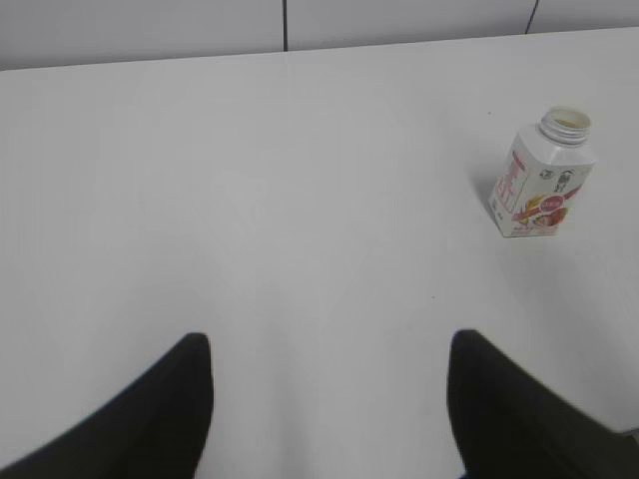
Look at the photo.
### At what distance from the camera does the bottle seen at (541, 175) appear?
roughly 0.408 meters

### What would a ruler say the bottle seen at (541, 175) is, lengthwise?
roughly 0.127 meters

